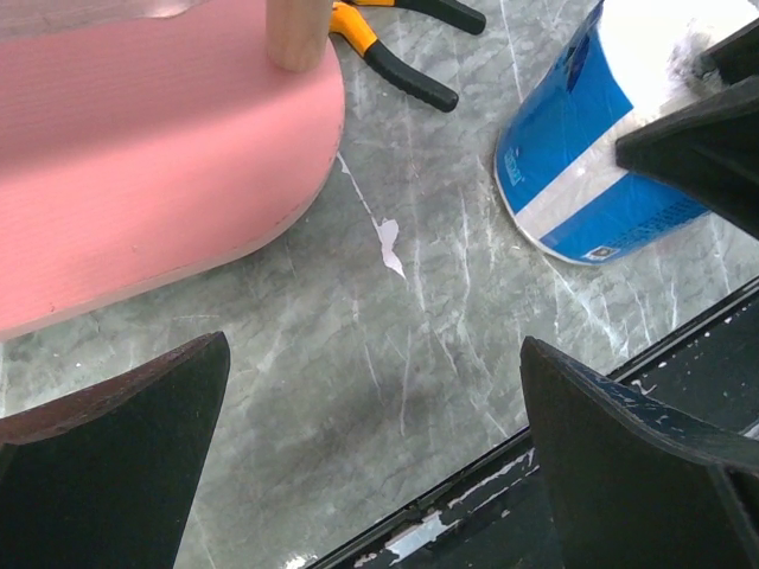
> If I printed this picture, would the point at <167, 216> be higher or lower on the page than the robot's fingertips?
higher
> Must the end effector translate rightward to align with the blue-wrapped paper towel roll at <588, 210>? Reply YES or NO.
YES
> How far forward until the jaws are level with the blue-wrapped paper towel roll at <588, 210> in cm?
10.5cm
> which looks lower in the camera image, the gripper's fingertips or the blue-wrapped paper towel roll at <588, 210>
the gripper's fingertips
